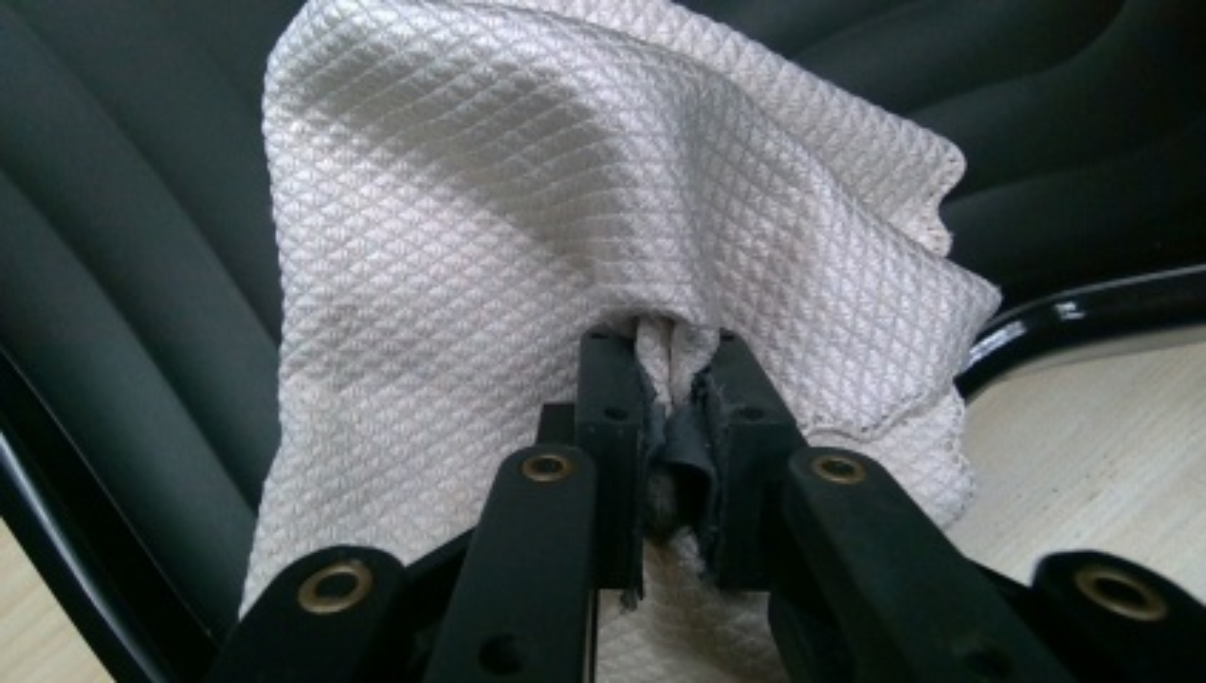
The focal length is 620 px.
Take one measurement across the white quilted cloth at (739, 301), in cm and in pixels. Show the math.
Actual size ≈ 16.0 cm
Edges: (285, 301), (994, 301)
Apparent size = 994 - 285 = 709 px
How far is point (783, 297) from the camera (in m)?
0.133
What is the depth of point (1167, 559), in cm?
19.1
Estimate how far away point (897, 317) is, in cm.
13.3
